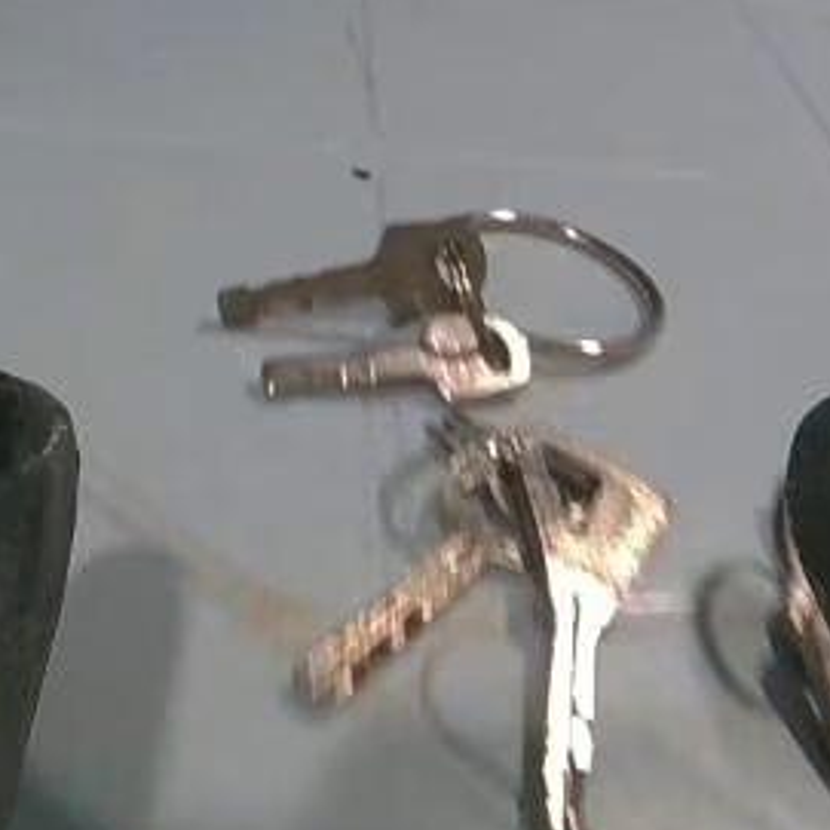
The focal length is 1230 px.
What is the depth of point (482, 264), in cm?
20.0
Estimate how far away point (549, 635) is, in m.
0.144
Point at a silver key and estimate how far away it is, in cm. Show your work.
Location: (445, 353)
Opposite edges: (271, 359), (528, 359)
Apparent span = 528 − 271 = 257 px
Actual span ≈ 3.8 cm
Distance from the camera = focal length × actual span / apparent span = 1230 × 3.8 / 257 = 18.2 cm
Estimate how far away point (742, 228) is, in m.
0.232
